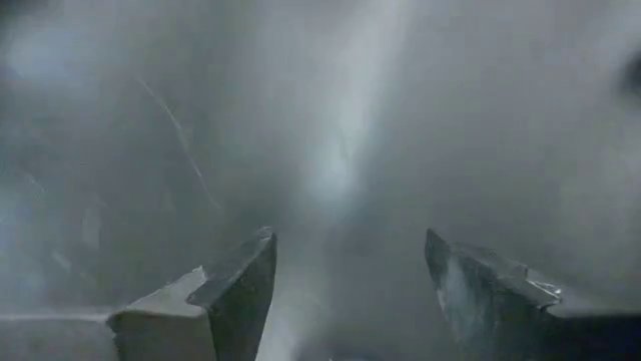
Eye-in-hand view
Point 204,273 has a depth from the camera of 7 centimeters.
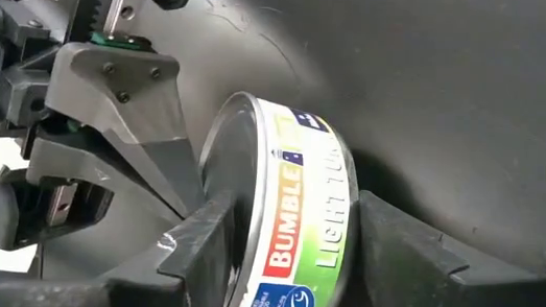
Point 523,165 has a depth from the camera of 10 centimeters.
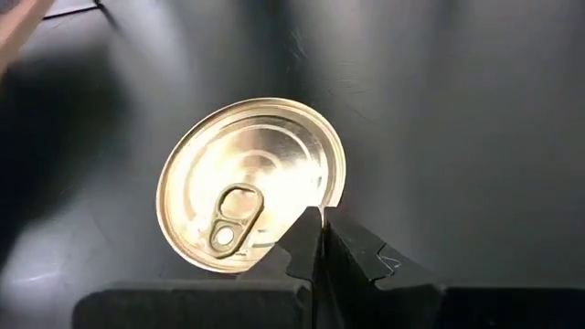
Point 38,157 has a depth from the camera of 23 centimeters.
